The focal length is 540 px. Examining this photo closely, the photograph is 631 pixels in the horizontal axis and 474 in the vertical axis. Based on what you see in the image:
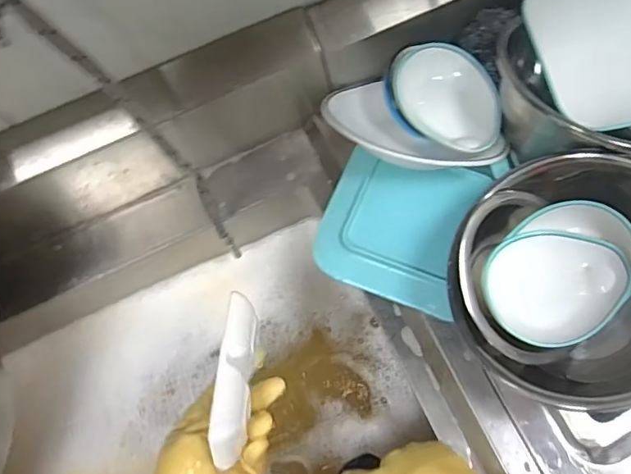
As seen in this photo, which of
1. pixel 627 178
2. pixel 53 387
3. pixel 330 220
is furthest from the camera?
pixel 53 387

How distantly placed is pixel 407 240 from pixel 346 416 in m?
0.25

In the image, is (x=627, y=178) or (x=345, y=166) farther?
(x=345, y=166)

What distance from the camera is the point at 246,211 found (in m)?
0.71

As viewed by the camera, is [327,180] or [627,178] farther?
[327,180]

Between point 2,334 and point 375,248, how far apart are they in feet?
1.70

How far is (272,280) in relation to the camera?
771 mm

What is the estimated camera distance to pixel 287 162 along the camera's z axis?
0.71 meters

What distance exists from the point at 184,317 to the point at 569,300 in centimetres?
49.9

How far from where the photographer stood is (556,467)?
519 mm

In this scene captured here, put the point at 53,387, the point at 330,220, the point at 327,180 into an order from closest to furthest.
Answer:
the point at 330,220
the point at 327,180
the point at 53,387

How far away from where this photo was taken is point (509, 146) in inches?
24.67

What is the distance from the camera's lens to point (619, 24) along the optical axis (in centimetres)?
66.2

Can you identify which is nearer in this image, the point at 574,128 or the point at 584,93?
the point at 574,128

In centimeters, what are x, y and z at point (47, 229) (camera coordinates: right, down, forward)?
(-31.6, -0.7, 74.3)

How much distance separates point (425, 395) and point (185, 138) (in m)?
0.42

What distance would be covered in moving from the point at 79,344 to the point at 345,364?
0.35m

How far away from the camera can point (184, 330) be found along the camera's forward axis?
769 mm

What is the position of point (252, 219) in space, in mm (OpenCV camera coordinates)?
(-73, -21, 717)

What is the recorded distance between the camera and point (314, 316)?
2.459 feet

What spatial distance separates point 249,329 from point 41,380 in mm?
412

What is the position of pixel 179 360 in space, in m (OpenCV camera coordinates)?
(-0.173, 0.166, 0.765)

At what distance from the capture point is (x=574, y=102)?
737mm
